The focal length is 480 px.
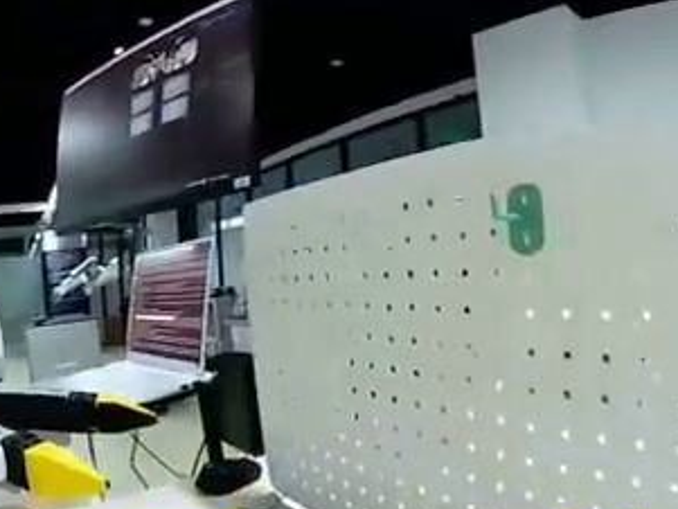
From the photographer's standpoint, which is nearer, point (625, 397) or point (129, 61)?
point (625, 397)

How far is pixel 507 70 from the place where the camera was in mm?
2745

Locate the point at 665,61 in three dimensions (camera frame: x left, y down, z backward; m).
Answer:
(-1.799, -1.158, -2.086)

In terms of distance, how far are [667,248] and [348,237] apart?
0.868 ft

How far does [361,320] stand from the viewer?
40.7 centimetres

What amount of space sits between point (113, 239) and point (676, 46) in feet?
15.893

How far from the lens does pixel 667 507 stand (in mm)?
201

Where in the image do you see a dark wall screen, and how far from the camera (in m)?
[156, 84], 0.804 m

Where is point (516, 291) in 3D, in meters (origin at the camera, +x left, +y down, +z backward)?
(-0.113, 0.023, -0.288)

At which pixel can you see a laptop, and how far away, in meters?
(172,323), 0.876 meters

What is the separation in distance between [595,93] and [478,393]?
110.25 inches

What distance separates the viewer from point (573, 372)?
0.845 feet

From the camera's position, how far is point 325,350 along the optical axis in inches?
17.70

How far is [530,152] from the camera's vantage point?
277 millimetres

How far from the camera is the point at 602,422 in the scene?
0.788 ft

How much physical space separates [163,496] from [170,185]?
49.2 centimetres

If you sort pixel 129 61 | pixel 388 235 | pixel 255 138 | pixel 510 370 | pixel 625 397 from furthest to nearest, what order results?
1. pixel 129 61
2. pixel 255 138
3. pixel 388 235
4. pixel 510 370
5. pixel 625 397

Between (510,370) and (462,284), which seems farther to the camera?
(462,284)

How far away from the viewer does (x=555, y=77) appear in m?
2.495
